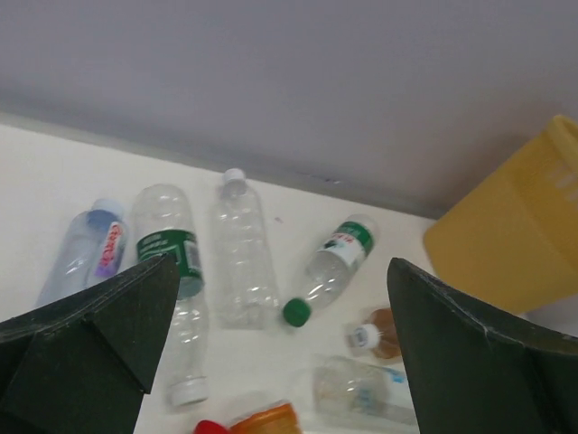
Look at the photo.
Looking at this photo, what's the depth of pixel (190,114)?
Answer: ~52.5cm
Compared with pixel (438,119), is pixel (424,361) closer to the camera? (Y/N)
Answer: Y
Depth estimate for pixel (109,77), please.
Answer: ~45.9cm
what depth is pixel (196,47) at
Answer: ~45.5cm
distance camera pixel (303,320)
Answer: ~45.4cm
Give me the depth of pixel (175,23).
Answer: ~42.8cm
